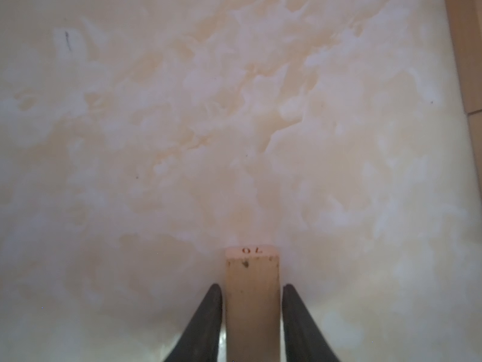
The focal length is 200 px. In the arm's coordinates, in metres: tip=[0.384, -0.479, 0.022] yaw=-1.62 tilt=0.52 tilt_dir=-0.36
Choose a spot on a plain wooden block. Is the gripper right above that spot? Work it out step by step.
Plain wooden block: at (253, 284)
Spot straight below the gripper: (252, 294)
Gap right in the picture ≈ -0.001 m
Gap up in the picture ≈ 0.009 m
Picture right, in the arm's axes = (cos(yaw), sin(yaw)) = (cos(-1.62), sin(-1.62)) = (-0.049, -0.999)
Picture up, in the arm's axes = (-sin(yaw), cos(yaw)) = (0.999, -0.049)
Move = gap right × picture right + gap up × picture up = -0.001 × (-0.049, -0.999) + 0.009 × (0.999, -0.049) = (0.009, 0.001) m
Target = tip + move = (0.384, -0.479) + (0.009, 0.001) = (0.393, -0.478) m
Distance to move = √(0.009² + 0.001²) = 0.009 m
Lined up (within 0.02 m)? 0.009 < 0.02, so yes
